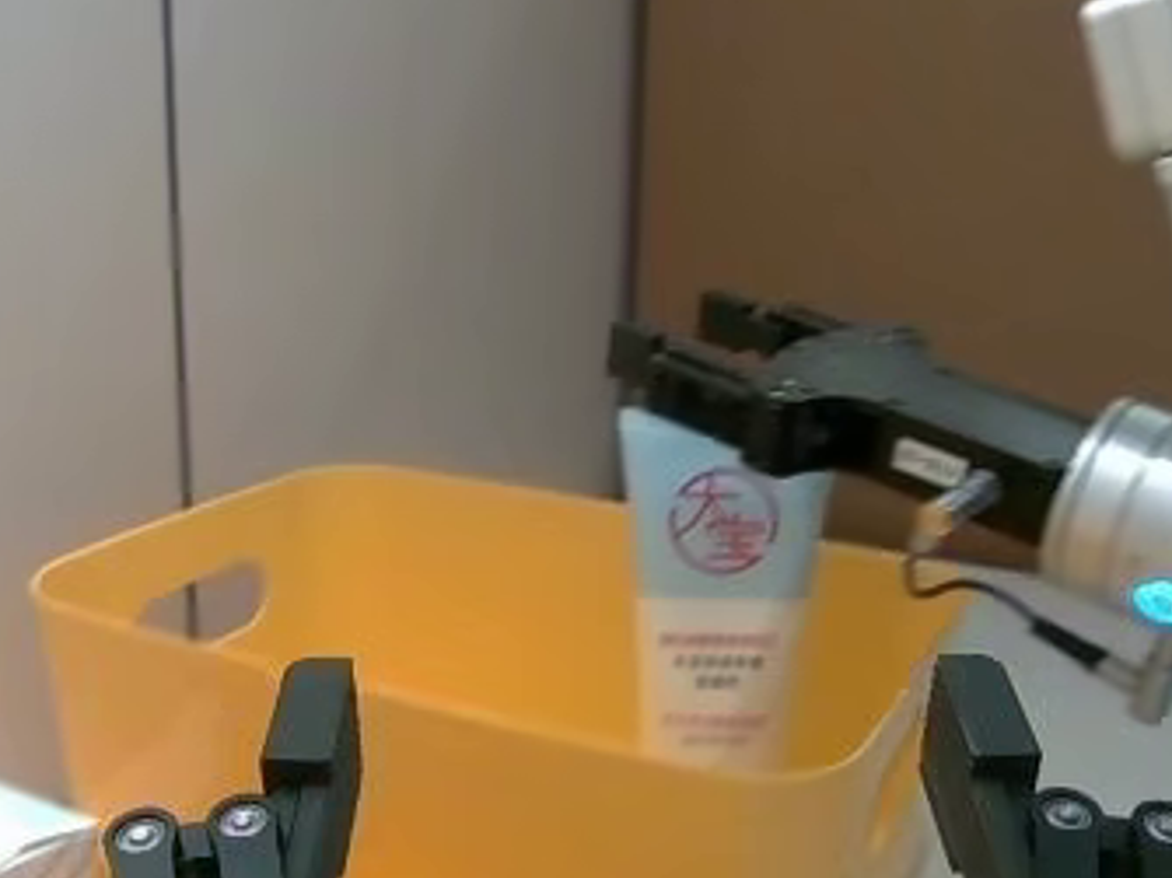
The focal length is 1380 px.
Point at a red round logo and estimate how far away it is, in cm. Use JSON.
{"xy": [722, 522], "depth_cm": 48.9}
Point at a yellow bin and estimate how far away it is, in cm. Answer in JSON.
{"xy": [519, 823], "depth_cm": 39.0}
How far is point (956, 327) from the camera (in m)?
0.88
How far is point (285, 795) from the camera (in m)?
0.17
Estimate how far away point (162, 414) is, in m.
0.58
